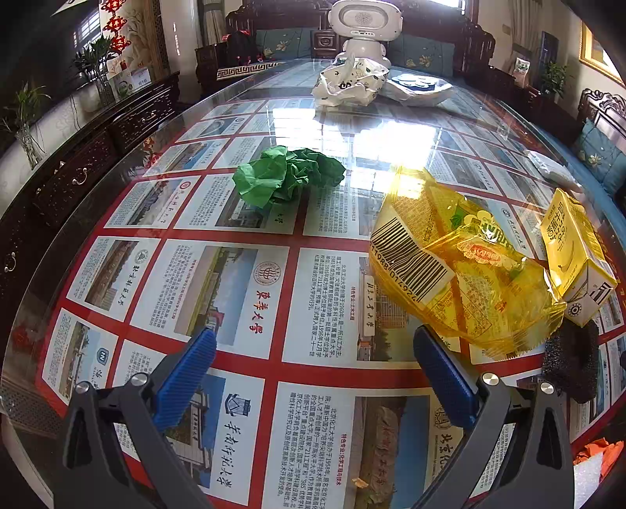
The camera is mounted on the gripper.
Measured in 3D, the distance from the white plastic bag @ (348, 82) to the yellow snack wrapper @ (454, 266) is 33.0 centimetres.
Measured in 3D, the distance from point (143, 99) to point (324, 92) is 137.6 centimetres.
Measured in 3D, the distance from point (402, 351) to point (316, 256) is 7.6 centimetres.
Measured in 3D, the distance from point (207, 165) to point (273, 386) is 21.7 centimetres.
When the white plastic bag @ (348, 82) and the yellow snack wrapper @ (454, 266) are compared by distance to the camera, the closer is the yellow snack wrapper.
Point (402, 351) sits 11.2 centimetres from the camera.
